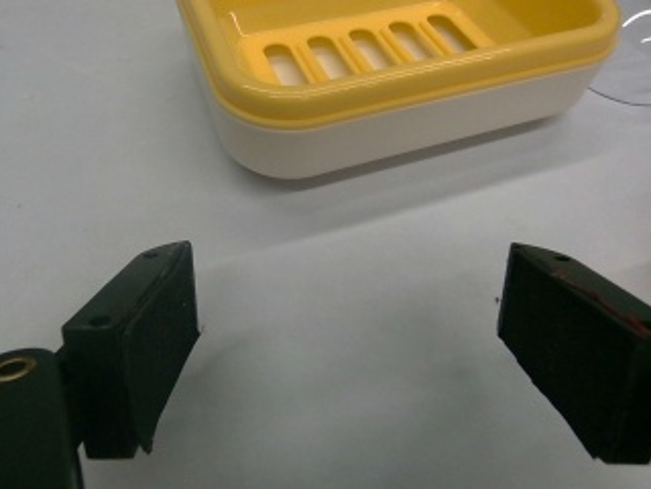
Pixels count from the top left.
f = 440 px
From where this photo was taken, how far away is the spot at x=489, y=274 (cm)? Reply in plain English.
Approximately 12.7 cm.
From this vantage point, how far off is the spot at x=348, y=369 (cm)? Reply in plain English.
Close to 10.9 cm.
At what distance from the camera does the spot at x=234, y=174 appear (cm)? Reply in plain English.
The camera is 14.2 cm from the spot at x=234, y=174.
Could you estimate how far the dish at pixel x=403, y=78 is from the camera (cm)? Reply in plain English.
About 11.6 cm.
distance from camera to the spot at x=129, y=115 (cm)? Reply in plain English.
I'd estimate 15.5 cm.
